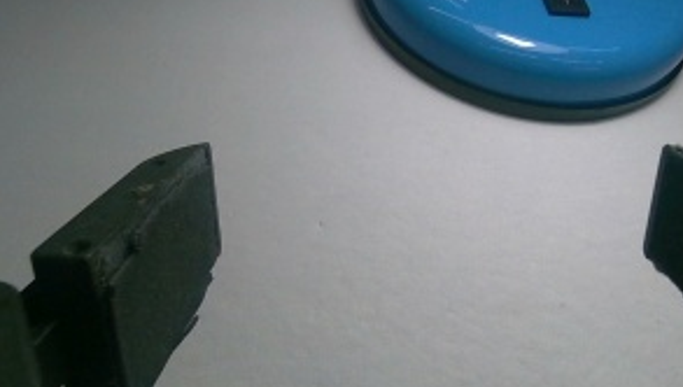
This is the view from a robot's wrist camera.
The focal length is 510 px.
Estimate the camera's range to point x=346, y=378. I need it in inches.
5.0 inches.

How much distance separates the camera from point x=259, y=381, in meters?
0.127 meters.

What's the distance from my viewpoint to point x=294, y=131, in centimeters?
16.8 centimeters.

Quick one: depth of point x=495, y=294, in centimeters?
14.0 centimeters.

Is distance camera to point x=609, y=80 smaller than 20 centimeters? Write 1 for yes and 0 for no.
1

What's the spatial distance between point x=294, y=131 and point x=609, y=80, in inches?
4.3 inches.

